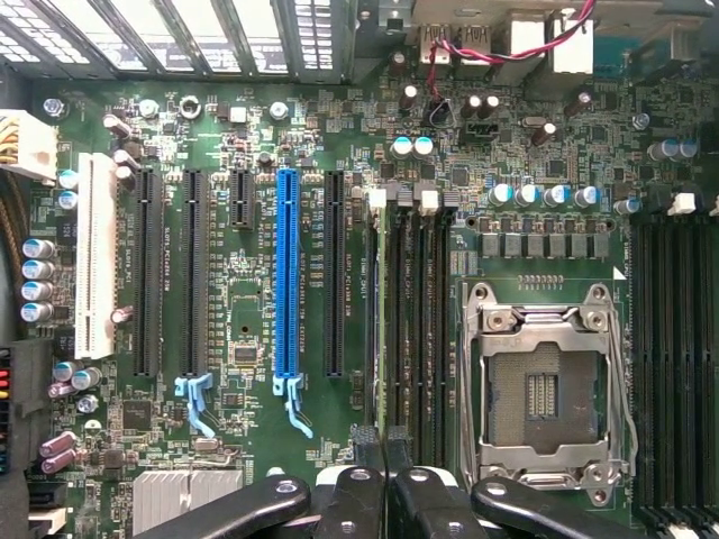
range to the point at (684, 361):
20.5 centimeters
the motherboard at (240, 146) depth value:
20.1 centimeters
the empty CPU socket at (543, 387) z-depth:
20.1 centimeters
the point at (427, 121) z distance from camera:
20.0 centimeters
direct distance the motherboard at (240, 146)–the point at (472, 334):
13.5 centimeters
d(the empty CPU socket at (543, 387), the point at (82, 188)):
21.9 centimeters
